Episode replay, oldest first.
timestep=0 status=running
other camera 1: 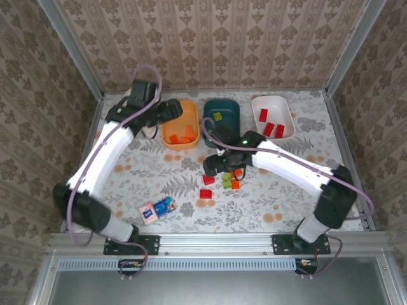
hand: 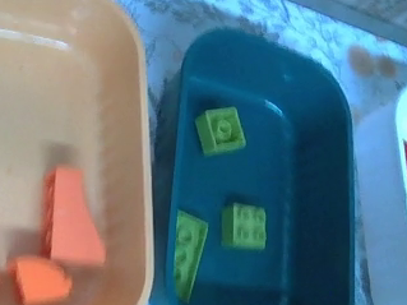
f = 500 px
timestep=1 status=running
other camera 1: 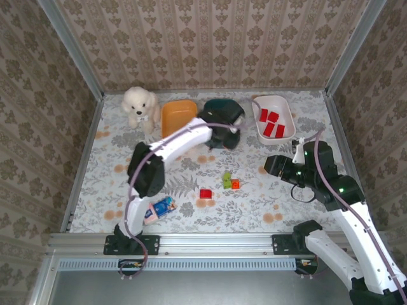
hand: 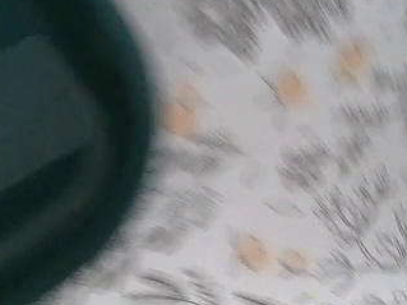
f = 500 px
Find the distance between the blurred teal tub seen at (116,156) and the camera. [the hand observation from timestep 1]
~19.2 cm
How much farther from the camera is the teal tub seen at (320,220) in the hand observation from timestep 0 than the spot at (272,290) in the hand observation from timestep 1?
22.8 cm
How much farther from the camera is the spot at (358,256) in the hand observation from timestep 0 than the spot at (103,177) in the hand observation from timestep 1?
30.4 cm
